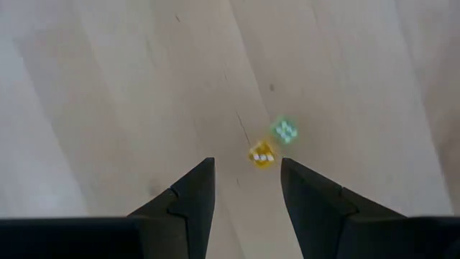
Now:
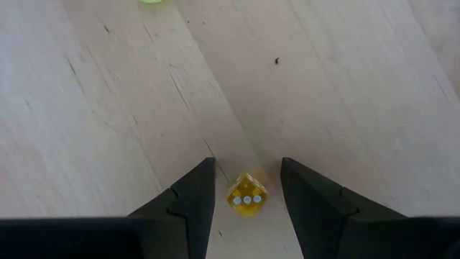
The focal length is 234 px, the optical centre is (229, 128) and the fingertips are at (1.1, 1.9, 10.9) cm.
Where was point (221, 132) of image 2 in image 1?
[248, 108]
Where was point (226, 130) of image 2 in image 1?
[252, 107]
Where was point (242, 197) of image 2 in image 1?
[259, 155]
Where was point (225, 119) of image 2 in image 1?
[253, 99]
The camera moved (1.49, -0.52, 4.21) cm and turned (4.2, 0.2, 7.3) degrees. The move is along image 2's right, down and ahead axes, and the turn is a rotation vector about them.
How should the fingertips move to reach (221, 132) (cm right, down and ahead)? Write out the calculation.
Match in image 1: (248, 108)
Lens distortion: small
Corrected for the turn = (248, 108) rotated by (-4.2, -0.2, -7.3) degrees = (246, 123)
Disparity in x = 246 - 221 = 25 px
Pixels from centre = 246 - 229 = 17 px
Depth = (focal length · move right - pixels from centre · move ahead) / disparity = (234 · 1.49 - 17 · 4.21) / 25 = (348.66 - 71.57) / 25 = 277.09 / 25 = 11.1 cm
Right of the camera = (x - centre x) · depth / focal length = (221 - 229) · 11.1 / 234 = -0.4 cm
Down from the camera = (y - centre y) · depth / focal length = (132 - 128) · 11.1 / 234 = 0.2 cm
Offset = (right, down, depth) - fingertips = (-0.4, 0.2, 11.1) - (1.1, 1.9, 10.9) = (-1.5, -1.7, 0.2) cm
If I closed now, would that point be between the fingertips? maybe
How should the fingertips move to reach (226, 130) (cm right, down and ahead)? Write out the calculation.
Match in image 1: (252, 107)
Lens distortion: small
Corrected for the turn = (252, 107) rotated by (-4.2, -0.2, -7.3) degrees = (249, 121)
Disparity in x = 249 - 226 = 23 px
Pixels from centre = 249 - 229 = 20 px
Depth = (focal length · move right - pixels from centre · move ahead) / disparity = (234 · 1.49 - 20 · 4.21) / 23 = (348.66 - 84.2) / 23 = 264.46 / 23 = 11.5 cm
Right of the camera = (x - centre x) · depth / focal length = (226 - 229) · 11.5 / 234 = -0.1 cm
Down from the camera = (y - centre y) · depth / focal length = (130 - 128) · 11.5 / 234 = 0.1 cm
Offset = (right, down, depth) - fingertips = (-0.1, 0.1, 11.5) - (1.1, 1.9, 10.9) = (-1.2, -1.8, 0.6) cm
If I closed now, would that point be between the fingertips? maybe
